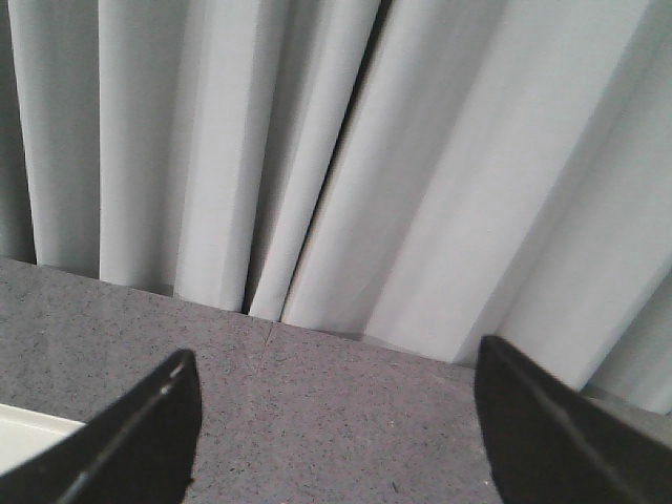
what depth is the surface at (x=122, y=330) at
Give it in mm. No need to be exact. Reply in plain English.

613 millimetres from the camera.

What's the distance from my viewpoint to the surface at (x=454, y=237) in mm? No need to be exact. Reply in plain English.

Around 619 millimetres.

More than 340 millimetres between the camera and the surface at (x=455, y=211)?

yes

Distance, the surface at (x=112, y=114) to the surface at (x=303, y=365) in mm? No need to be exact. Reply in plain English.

Roughly 354 millimetres in a straight line.

